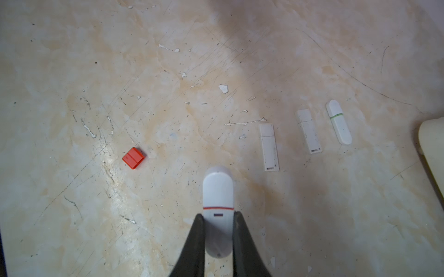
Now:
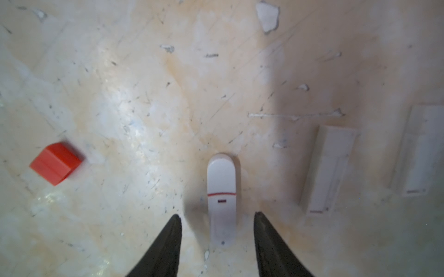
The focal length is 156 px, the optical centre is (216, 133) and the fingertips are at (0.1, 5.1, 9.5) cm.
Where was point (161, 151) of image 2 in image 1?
[185, 147]
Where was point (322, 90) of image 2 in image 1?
[253, 111]
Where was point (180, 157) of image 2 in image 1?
[194, 149]
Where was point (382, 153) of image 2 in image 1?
[292, 135]
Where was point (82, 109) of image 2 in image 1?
[149, 131]
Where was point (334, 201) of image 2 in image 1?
[277, 161]
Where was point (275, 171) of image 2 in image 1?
[244, 151]
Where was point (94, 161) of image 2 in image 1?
[151, 156]
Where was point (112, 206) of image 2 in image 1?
[158, 184]
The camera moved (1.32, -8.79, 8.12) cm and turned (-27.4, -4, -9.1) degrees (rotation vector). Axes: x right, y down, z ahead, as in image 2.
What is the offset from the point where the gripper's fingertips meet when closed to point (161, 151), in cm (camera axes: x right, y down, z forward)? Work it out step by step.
Match in image 1: (185, 147)
Lens distortion: small
Without the rotation = (185, 147) rotated by (27.4, 4, 9.1) degrees = (199, 65)
Parallax in y = 65 − 151 = -86 px
Pixels from centre = 65 − 133 = -68 px
Depth = (focal length × move down − pixels from centre × move ahead) / parallax = (156 × (-8.79) − (-68) × 8.12) / (-86) = (-1371.24 − (-552.16)) / (-86) = -819.08 / (-86) = 9.5 cm
Right of the camera = (x − centre x) × depth / focal length = (161 − 216) × 9.5 / 156 = -3.3 cm
Down from the camera = (y − centre y) × depth / focal length = (151 − 133) × 9.5 / 156 = 1.1 cm
Offset = (right, down, depth) − fingertips = (-3.3, 1.1, 9.5) − (0.1, 5.1, 9.5) = (-3.4, -4.0, 0.0) cm
Between the fingers? no
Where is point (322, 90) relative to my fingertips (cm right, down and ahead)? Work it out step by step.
Match in image 1: (253, 111)
Lens distortion: small
Without the rotation = (253, 111) rotated by (27.4, 4, 9.1) degrees = (284, 30)
Parallax in y = 30 − 90 = -60 px
Pixels from centre = 30 − 133 = -103 px
Depth = (focal length × move down − pixels from centre × move ahead) / parallax = (156 × (-8.79) − (-103) × 8.12) / (-60) = (-1371.24 − (-836.36)) / (-60) = -534.88 / (-60) = 8.9 cm
Right of the camera ≈ 6.1 cm
Down from the camera ≈ -2.3 cm
Offset = (right, down, depth) − fingertips = (6.1, -2.3, 8.9) − (0.1, 5.1, 9.5) = (6.0, -7.4, -0.6) cm
Between the fingers? no
